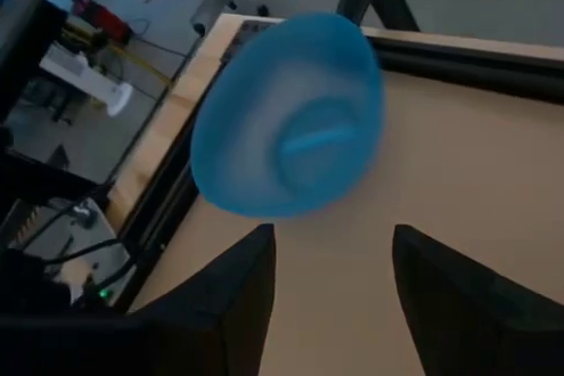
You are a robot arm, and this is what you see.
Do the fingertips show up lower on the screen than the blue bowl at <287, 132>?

Yes.

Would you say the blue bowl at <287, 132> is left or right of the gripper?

My answer: left.

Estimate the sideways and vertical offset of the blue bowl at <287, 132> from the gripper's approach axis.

It's 2.0 centimeters left and 3.2 centimeters down.

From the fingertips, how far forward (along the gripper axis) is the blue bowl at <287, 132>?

Around 24.5 centimeters forward.

